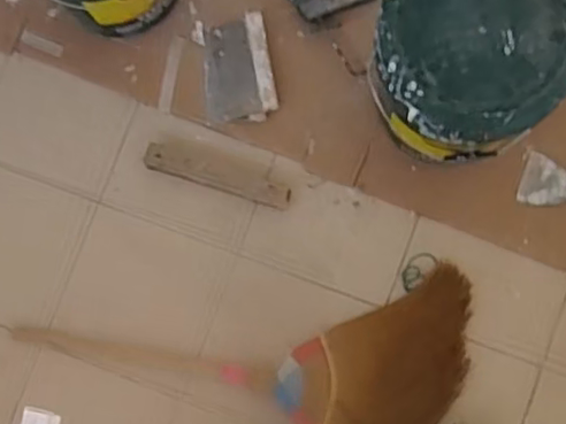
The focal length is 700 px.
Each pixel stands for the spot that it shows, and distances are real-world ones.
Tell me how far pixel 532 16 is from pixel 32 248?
40.93 inches

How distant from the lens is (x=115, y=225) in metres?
1.446

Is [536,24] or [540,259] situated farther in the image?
[540,259]

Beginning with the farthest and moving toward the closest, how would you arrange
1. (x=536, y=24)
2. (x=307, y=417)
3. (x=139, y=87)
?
(x=139, y=87) > (x=307, y=417) > (x=536, y=24)

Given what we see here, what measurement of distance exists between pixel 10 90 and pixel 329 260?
78.7cm

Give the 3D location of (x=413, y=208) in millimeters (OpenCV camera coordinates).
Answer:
(260, -6, 1422)

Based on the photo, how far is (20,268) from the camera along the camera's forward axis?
145.5 cm

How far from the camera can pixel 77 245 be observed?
4.748ft

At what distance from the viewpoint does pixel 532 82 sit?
1074 millimetres

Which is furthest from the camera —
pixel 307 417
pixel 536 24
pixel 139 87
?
pixel 139 87

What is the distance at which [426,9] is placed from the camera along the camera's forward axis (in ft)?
3.605

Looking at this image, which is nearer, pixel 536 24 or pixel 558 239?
pixel 536 24

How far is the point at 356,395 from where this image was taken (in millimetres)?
1315

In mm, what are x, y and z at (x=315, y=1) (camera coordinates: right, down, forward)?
(66, -431, 1477)

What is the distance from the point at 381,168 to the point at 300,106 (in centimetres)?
21.0

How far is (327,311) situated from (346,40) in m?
0.553

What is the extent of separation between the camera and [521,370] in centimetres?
136.0

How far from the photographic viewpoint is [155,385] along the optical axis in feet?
4.598

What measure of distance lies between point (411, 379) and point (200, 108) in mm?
695

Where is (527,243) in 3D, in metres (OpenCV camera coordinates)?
(0.485, 0.063, 1.420)

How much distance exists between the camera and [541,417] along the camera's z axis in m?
1.348

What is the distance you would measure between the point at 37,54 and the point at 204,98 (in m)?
0.394

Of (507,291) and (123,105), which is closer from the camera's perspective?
(507,291)
